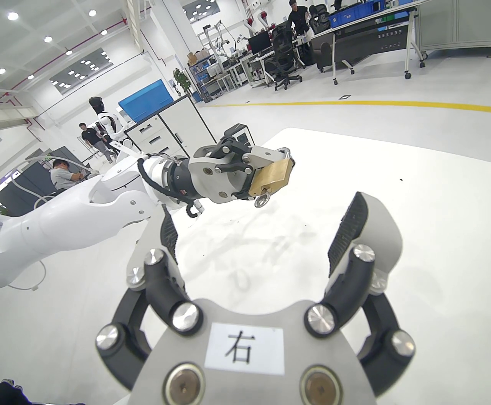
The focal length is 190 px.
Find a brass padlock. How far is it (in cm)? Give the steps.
Location: (271, 177)
Edges: (249, 190), (292, 168)
Size in the image = √((292 − 249)² + (190 − 168)²) = 48 px
Real size ≈ 5.3 cm
Distance = focal length × real size ÷ size in the image = 190 × 5.3 ÷ 48 = 21.0 cm
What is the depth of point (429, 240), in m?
0.217
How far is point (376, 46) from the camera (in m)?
2.382
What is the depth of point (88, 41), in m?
4.810
